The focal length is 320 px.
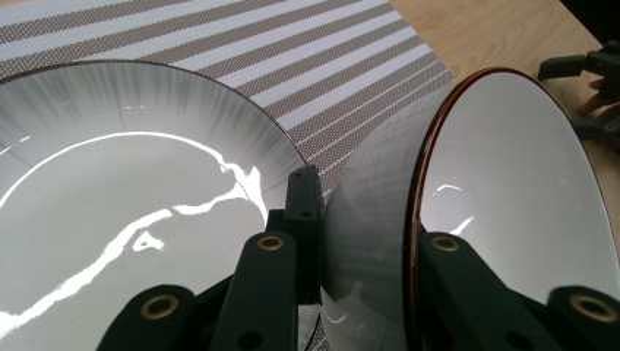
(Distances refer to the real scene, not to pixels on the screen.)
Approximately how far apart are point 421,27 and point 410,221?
32.2cm

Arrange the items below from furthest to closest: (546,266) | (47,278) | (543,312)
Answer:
(546,266)
(47,278)
(543,312)

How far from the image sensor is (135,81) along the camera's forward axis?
0.168 meters

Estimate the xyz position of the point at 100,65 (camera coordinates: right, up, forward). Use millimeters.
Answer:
(-105, 55, 157)

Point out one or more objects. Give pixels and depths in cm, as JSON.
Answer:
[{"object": "bowl", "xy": [505, 190], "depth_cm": 16.7}]

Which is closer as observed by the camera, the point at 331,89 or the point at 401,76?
the point at 331,89

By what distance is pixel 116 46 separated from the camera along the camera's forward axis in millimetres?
200

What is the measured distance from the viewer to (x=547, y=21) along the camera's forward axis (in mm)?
444

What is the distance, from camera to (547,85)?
1.227 ft

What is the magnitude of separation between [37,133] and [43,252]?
0.057m

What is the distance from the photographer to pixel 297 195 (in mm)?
97

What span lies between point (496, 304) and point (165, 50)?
22.9cm

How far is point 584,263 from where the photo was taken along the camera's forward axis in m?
0.153

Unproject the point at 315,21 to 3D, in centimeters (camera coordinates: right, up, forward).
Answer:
(0.4, 13.3, 27.3)

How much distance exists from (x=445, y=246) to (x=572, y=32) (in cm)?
56.3

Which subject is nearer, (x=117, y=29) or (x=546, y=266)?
(x=546, y=266)

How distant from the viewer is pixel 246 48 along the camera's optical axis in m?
0.235

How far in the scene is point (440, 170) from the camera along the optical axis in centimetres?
16.8
